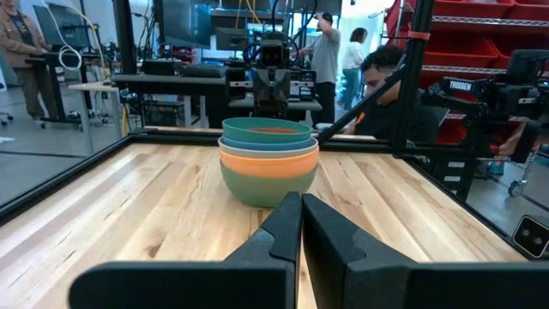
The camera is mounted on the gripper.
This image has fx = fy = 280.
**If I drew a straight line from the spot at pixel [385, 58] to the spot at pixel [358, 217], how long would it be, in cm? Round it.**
Roughly 109 cm in a straight line.

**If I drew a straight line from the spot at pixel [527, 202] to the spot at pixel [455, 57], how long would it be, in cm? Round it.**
Roughly 154 cm in a straight line.

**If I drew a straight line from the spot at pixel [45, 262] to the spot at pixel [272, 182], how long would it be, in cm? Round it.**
Roughly 29 cm in a straight line.

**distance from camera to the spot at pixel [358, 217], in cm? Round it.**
Approximately 45 cm.

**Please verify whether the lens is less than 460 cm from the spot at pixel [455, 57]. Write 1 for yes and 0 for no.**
1

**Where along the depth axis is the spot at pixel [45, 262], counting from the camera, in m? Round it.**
0.32 m.

